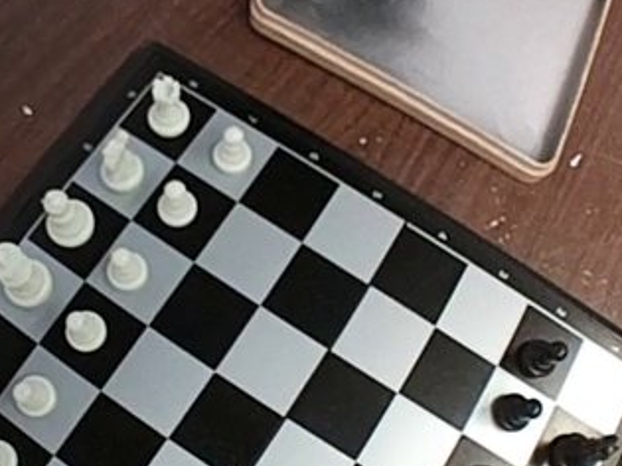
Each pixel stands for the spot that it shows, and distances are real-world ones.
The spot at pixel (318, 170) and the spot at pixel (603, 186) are six inches apart.
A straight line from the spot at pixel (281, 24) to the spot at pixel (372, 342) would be six inches long.
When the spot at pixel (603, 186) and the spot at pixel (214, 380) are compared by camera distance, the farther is the spot at pixel (603, 186).
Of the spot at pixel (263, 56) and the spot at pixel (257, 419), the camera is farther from the spot at pixel (263, 56).
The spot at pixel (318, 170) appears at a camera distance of eleven inches.
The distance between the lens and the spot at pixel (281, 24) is twelve inches.
